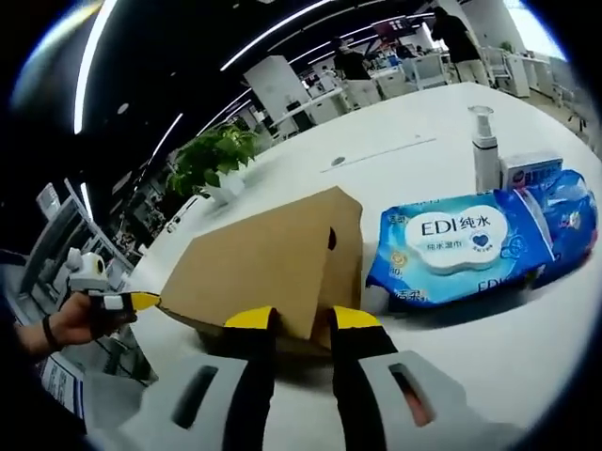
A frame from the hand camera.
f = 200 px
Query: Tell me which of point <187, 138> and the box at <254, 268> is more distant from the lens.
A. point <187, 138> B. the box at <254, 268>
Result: A
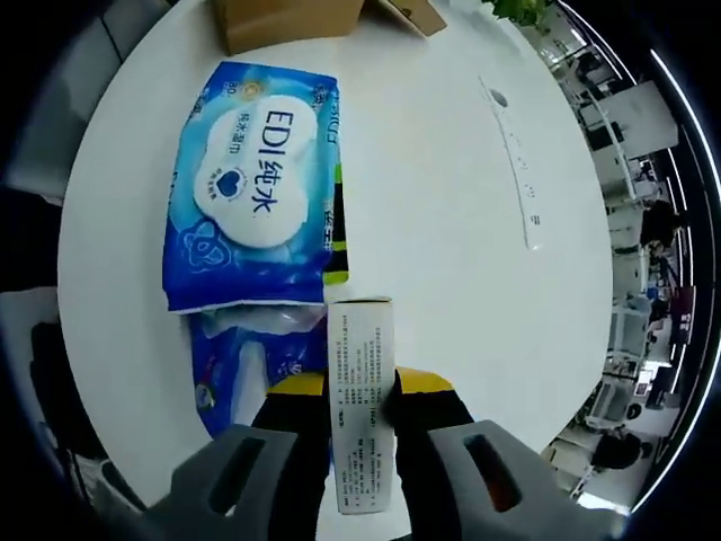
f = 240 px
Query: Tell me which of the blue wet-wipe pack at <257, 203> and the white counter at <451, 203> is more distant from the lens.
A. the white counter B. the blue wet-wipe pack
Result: A
